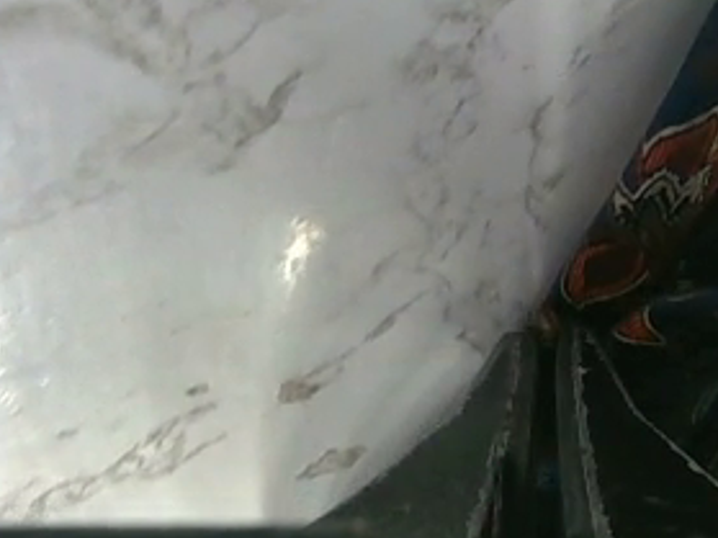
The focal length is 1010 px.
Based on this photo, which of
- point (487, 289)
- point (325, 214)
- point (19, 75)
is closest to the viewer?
point (19, 75)

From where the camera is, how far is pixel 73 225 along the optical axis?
0.354ft

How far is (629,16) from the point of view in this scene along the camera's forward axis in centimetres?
10.5

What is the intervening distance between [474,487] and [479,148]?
4.3 centimetres

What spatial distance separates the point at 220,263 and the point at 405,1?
0.129 feet

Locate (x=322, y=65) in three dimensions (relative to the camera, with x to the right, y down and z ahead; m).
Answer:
(-0.003, -0.020, 0.100)

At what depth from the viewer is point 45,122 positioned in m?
0.097

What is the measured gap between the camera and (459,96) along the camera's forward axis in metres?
0.108

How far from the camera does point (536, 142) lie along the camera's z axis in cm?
11.8

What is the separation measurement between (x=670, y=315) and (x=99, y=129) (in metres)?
0.074

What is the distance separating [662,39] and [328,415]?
75mm

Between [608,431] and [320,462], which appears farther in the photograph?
[320,462]

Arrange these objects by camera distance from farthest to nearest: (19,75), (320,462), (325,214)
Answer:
(320,462) > (325,214) > (19,75)

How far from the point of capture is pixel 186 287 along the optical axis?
0.121 metres

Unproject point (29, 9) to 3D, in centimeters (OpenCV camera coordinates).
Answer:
(-2.6, -2.1, 8.7)

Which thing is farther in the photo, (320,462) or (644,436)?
(320,462)

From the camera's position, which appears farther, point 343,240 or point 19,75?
point 343,240

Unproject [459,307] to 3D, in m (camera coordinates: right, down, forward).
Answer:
(0.014, 0.005, 0.141)

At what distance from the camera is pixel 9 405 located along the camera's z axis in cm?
12.9

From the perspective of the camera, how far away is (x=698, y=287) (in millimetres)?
131

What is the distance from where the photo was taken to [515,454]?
108mm

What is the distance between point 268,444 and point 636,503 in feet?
0.271
